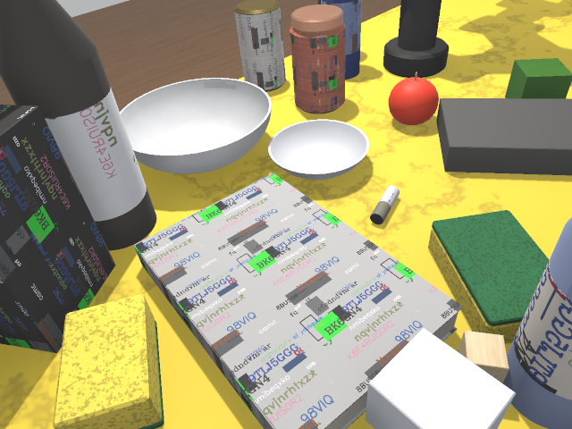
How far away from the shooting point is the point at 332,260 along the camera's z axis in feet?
1.24

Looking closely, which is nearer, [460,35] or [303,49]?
[303,49]

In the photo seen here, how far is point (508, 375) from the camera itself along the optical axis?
0.986 feet

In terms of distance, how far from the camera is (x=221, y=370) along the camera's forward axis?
337 millimetres

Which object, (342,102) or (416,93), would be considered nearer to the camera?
(416,93)

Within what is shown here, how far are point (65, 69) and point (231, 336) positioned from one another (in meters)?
0.24

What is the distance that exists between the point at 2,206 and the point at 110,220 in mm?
131

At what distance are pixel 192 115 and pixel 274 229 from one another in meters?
0.28

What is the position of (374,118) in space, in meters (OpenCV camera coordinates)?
(0.122, -0.132, 0.609)

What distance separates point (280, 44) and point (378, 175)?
28.3 centimetres

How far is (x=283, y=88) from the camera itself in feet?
2.31

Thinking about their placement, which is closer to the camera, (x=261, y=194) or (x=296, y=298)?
(x=296, y=298)

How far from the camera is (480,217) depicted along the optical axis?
1.300 feet

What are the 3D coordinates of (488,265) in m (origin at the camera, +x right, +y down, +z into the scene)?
(0.161, 0.041, 0.354)

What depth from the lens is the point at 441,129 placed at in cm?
54.0

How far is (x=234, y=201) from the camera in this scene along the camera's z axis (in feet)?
1.47

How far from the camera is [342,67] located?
599mm
